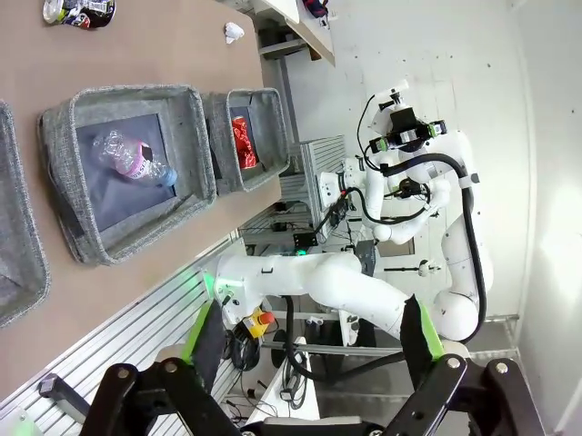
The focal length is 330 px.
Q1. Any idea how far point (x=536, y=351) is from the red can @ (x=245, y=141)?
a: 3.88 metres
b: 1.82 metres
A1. a

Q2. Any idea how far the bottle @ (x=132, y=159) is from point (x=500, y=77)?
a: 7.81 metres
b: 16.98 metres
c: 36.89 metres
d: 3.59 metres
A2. d

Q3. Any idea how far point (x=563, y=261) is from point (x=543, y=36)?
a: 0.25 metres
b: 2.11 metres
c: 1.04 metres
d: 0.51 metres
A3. b

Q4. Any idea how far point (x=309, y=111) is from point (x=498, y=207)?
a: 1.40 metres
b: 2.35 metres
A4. b

